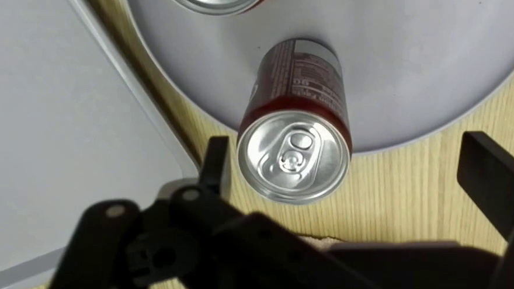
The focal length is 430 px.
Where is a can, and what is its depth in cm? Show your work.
Location: (293, 135)
Opposite edges: (242, 121), (348, 121)
Apparent size = 348 − 242 = 106 px
Physical size ≈ 5.1 cm
Depth = focal length × physical size / apparent size = 430 × 5.1 / 106 = 20.7 cm
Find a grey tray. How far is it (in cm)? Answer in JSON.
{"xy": [31, 135], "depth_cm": 34.2}
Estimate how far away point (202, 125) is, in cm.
32.5
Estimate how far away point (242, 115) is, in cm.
30.8
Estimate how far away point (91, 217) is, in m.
0.10
